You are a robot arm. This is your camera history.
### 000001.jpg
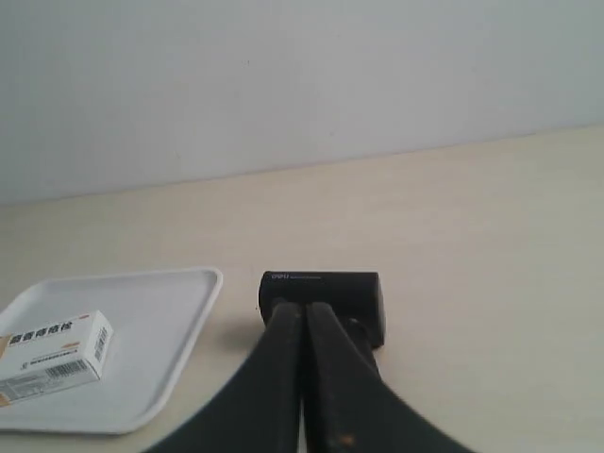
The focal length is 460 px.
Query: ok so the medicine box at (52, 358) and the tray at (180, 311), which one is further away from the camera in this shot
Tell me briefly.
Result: The tray is farther.
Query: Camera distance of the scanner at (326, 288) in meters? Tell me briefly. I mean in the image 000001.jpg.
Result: 0.351 metres or so.
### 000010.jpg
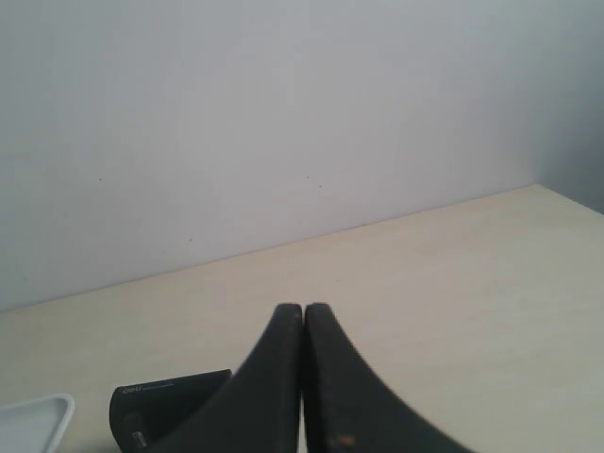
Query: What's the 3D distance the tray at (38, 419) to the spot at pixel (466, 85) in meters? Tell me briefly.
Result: roughly 0.648 metres
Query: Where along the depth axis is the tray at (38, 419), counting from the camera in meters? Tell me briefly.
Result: 0.464 metres or so.
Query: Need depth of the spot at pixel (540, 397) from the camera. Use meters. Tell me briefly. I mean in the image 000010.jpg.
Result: Its depth is about 0.368 metres.
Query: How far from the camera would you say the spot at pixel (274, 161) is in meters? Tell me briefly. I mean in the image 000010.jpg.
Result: The depth is 0.662 metres.
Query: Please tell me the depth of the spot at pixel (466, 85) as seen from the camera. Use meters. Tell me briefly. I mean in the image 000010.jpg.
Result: Looks like 0.651 metres.
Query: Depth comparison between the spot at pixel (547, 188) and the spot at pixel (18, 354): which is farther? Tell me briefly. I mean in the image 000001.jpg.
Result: The spot at pixel (547, 188) lies farther out.
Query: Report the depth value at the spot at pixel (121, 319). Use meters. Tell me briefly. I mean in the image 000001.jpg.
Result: It's about 0.485 metres away.
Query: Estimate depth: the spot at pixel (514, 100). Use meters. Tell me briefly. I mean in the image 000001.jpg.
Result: Looks like 0.602 metres.
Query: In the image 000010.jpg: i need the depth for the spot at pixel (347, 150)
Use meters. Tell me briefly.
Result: Around 0.668 metres.
